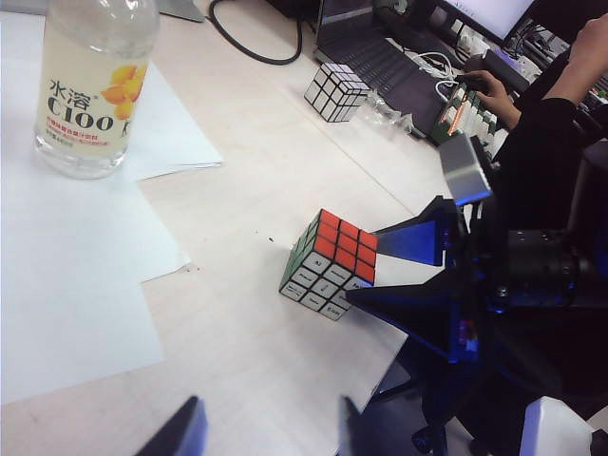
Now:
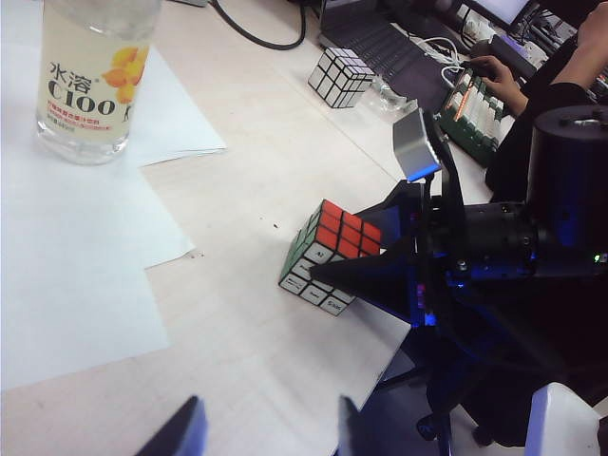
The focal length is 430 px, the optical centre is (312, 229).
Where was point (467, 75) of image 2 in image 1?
[461, 89]
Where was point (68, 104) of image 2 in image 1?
[67, 119]
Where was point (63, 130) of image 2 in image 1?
[61, 145]
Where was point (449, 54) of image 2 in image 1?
[444, 68]
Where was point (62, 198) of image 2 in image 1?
[59, 212]
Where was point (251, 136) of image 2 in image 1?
[247, 150]
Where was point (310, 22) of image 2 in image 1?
[306, 37]
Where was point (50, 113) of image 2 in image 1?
[49, 128]
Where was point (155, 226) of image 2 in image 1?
[151, 240]
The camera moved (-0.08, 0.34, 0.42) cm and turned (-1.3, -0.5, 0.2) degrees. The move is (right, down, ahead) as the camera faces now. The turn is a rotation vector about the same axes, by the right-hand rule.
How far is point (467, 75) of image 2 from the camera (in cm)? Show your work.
In image 1: (461, 89)
Lens distortion: small
Without the rotation = (461, 89) rotated by (1.3, 0.5, -0.2) degrees = (466, 77)
Parallax in y = 77 - 75 = 2 px, too small to triangulate
Depth by eye: about 95.6 cm
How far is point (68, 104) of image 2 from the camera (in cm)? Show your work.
In image 1: (67, 119)
Lens distortion: small
Without the rotation = (67, 119) rotated by (1.3, 0.5, -0.2) degrees = (70, 110)
Parallax in y = 110 - 104 = 6 px, too small to triangulate
Depth by eye: about 28.8 cm
